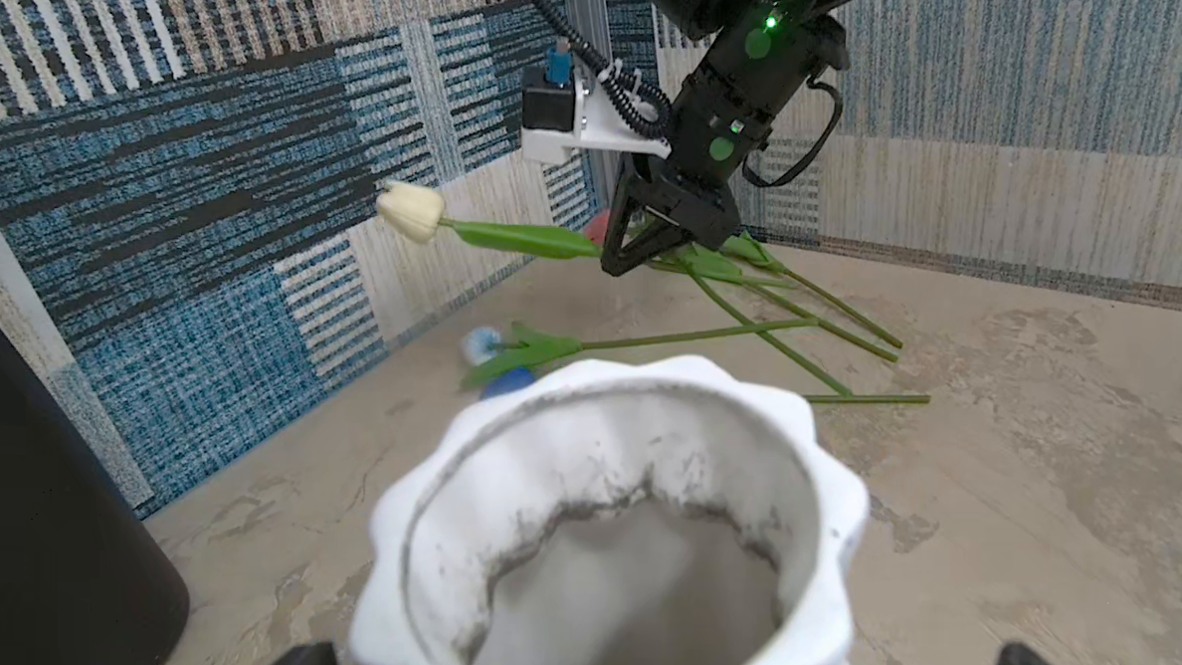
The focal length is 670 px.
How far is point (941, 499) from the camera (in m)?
0.408
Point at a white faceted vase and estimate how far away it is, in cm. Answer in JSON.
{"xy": [605, 620], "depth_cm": 13.7}
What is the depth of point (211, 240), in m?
0.512
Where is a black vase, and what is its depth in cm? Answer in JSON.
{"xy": [21, 582], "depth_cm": 30.6}
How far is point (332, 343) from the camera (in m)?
0.607
